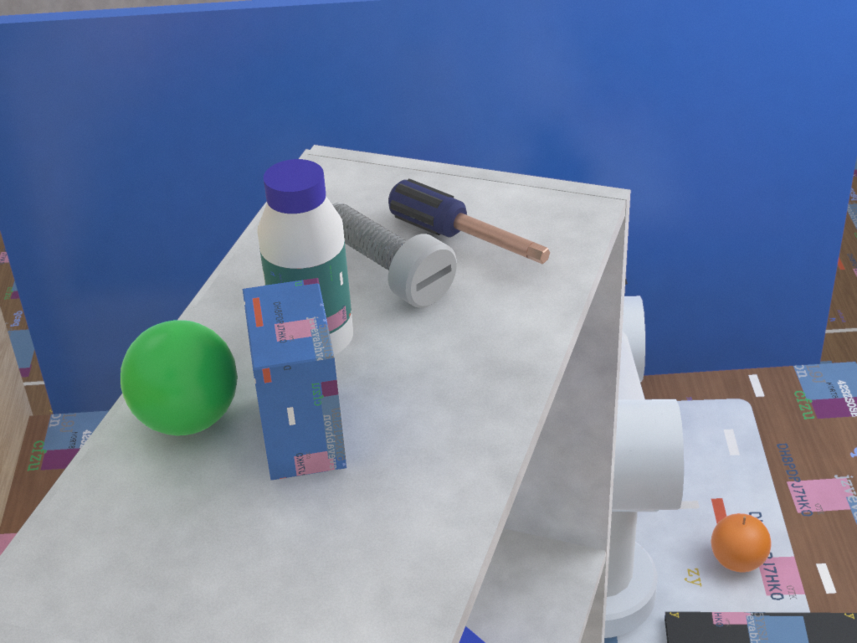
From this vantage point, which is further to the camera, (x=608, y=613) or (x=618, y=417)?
(x=608, y=613)

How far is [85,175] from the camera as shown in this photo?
1.618 metres

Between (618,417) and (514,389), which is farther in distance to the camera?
(618,417)

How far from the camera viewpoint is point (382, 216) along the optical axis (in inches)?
32.56

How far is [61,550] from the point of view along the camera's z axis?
626 mm

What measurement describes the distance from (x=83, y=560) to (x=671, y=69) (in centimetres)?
111.8

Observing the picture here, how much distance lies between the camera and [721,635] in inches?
52.95

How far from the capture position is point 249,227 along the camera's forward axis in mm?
824

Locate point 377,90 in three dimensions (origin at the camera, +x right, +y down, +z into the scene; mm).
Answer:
(-58, -265, 1567)

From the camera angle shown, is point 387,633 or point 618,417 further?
point 618,417

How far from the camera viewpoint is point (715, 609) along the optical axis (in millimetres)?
1385

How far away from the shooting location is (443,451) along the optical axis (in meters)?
0.666

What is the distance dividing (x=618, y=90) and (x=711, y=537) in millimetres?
524

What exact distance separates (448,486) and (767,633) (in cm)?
80.3

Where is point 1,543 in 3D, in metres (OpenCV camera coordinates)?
(-0.469, 0.244, 1.500)

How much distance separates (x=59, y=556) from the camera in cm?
62.3

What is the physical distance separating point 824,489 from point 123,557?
3.490ft
